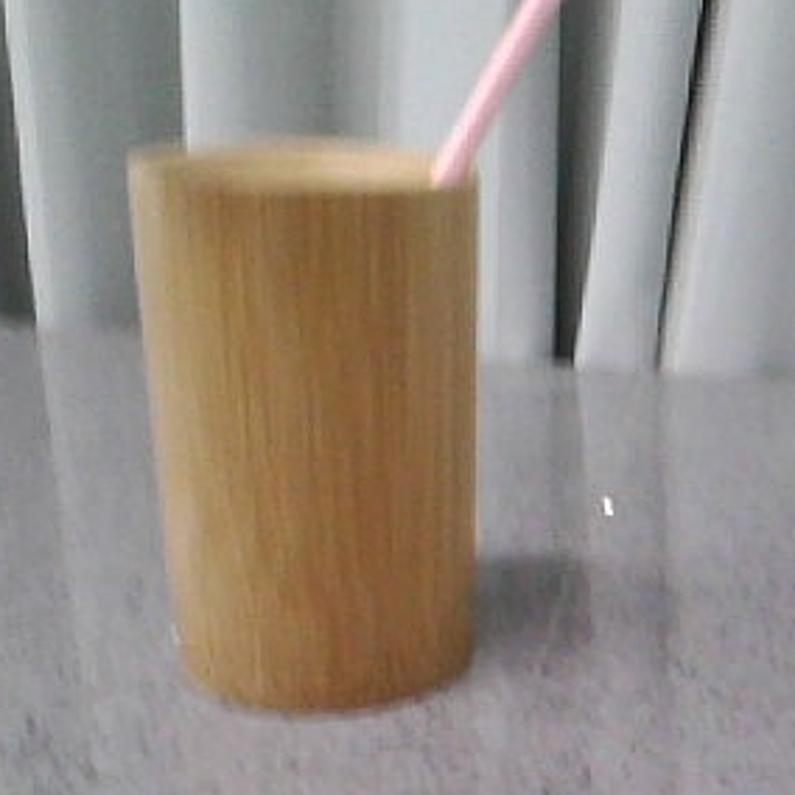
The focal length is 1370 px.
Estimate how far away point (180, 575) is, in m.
0.352
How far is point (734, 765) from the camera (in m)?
0.332
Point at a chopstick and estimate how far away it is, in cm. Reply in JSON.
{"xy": [516, 40], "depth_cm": 33.5}
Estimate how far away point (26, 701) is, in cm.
34.9
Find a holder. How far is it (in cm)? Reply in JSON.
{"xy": [309, 460], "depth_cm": 32.0}
